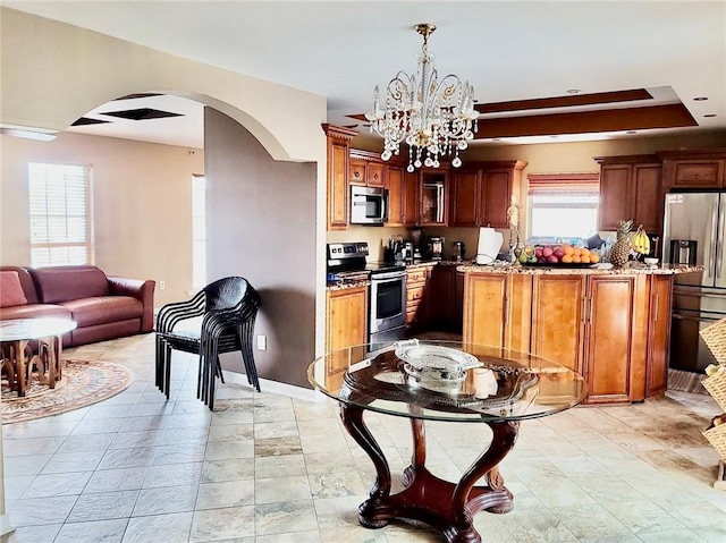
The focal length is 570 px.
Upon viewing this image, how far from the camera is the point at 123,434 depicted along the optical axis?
3.89 meters

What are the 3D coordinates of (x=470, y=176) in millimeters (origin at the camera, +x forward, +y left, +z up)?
(7277, -1378, 1225)

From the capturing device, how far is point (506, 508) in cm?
290

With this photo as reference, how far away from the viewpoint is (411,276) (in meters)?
6.78

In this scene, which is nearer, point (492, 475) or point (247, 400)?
point (492, 475)

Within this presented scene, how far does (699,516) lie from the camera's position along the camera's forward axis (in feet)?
9.45

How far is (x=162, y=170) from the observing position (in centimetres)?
808

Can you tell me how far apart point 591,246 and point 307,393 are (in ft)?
12.8

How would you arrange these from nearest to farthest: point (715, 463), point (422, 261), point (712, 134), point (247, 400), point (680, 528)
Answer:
point (680, 528) < point (715, 463) < point (247, 400) < point (712, 134) < point (422, 261)

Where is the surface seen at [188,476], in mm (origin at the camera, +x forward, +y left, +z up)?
(3271, 1007, -1187)

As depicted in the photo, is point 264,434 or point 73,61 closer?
point 73,61

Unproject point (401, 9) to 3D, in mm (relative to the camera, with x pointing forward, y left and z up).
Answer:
(2582, -173, 1196)

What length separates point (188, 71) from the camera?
3500 mm

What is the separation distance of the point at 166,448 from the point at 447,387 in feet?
6.80

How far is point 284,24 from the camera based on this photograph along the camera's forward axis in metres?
2.79

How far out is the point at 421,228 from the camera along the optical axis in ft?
26.2

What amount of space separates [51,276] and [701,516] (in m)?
6.44

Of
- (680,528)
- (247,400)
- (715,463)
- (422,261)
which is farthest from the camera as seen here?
(422,261)

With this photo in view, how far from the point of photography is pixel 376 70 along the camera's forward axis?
371 centimetres

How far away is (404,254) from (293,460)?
4.26 metres

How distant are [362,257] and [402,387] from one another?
3.87 metres

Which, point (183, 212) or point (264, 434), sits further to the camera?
point (183, 212)

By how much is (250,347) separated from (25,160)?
393 centimetres
